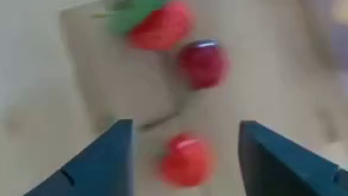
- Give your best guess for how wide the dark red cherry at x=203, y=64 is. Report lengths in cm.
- Width-wise, the dark red cherry at x=203, y=64 comes in at 2 cm.
